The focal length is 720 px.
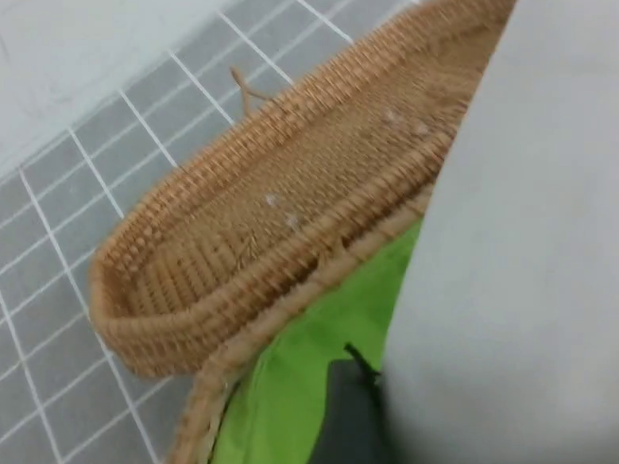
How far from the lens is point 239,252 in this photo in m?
0.362

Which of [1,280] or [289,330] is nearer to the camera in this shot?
[289,330]

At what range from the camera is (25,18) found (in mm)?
482

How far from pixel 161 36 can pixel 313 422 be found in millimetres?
379

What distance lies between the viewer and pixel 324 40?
502 millimetres

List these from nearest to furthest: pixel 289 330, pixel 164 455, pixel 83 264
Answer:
pixel 289 330
pixel 164 455
pixel 83 264

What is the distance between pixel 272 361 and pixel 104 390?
0.632 feet

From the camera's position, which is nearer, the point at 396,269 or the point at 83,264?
the point at 396,269

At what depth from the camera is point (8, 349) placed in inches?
17.09

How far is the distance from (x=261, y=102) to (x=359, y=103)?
0.345ft

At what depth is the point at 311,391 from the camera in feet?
0.823

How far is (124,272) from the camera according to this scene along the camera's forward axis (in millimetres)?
367

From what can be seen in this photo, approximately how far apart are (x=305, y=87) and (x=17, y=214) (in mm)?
237

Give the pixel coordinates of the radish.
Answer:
[591,255]

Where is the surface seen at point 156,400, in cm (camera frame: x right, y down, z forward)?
(-8.1, 8.9, 37.8)

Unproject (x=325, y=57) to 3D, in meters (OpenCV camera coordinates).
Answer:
(0.011, -0.119, 0.492)

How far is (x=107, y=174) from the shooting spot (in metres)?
0.496

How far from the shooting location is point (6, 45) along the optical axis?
1.592 feet
